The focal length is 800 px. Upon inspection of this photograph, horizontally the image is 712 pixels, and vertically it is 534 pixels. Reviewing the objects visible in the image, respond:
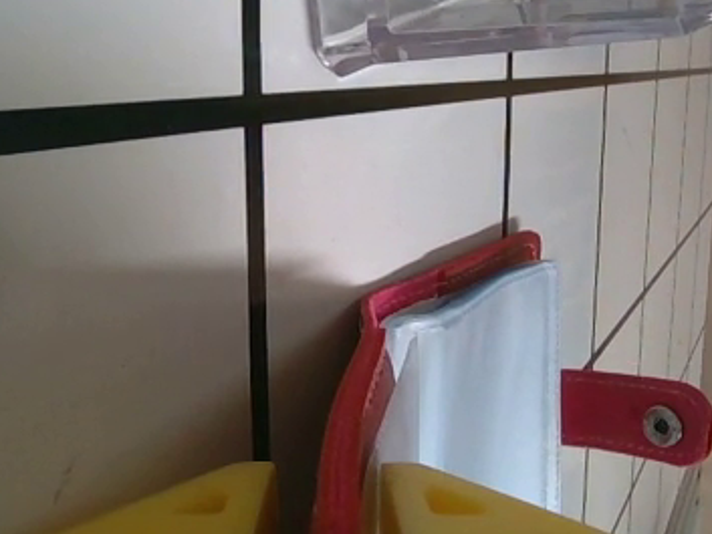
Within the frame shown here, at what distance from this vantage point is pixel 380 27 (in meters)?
0.118

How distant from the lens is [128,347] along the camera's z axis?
86 millimetres

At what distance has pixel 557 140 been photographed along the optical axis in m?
0.226

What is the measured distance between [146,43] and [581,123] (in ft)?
0.622

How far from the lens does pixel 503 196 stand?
18.8cm

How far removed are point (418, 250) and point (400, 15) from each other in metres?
0.048

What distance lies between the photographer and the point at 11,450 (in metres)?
0.074

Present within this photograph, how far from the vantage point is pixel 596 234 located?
281 millimetres

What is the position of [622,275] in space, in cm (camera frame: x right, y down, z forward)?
(10.7, 0.3, 32.8)

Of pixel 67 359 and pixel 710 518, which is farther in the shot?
pixel 710 518

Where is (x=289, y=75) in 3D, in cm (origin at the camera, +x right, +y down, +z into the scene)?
(-0.9, -2.6, 10.6)

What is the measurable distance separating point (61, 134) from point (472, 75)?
4.20 inches

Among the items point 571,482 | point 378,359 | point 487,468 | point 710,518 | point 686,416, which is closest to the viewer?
point 378,359

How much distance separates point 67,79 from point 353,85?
0.056 meters

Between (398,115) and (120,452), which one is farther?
(398,115)

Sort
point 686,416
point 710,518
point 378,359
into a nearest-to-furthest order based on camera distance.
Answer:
point 378,359
point 686,416
point 710,518

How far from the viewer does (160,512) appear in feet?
0.254

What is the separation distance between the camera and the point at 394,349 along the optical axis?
126 mm

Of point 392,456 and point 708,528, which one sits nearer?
point 392,456

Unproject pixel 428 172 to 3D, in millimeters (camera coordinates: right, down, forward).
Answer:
(13, -18, 149)

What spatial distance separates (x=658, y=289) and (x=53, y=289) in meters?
0.390

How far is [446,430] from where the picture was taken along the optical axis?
14.4 centimetres

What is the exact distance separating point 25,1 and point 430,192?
0.310 ft
